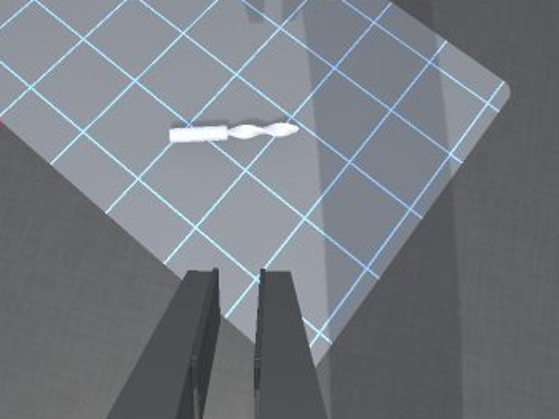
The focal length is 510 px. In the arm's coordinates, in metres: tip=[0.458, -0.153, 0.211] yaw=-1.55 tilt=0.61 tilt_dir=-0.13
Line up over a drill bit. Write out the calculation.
Drill bit: at (224, 133)
Spot straight below the gripper: (230, 309)
Offset right in the picture ≈ -0.007 m
Offset up in the picture ≈ 0.112 m
Picture right, in the arm's axes = (cos(yaw), sin(yaw)) = (cos(-1.55), sin(-1.55)) = (0.021, -1.000)
Picture up, in the arm's axes = (-sin(yaw), cos(yaw)) = (1.000, 0.021)
Move = offset right * picture right + offset up * picture up = -0.007 * (0.021, -1.000) + 0.112 * (1.000, 0.021) = (0.112, 0.009) m
Target = tip + move = (0.458, -0.153) + (0.112, 0.009) = (0.570, -0.144) m
Length of the move = sqrt(0.112^2 + 0.009^2) = 0.112 m
Already lined up (within 0.02 m)? 0.112 >= 0.02, so no
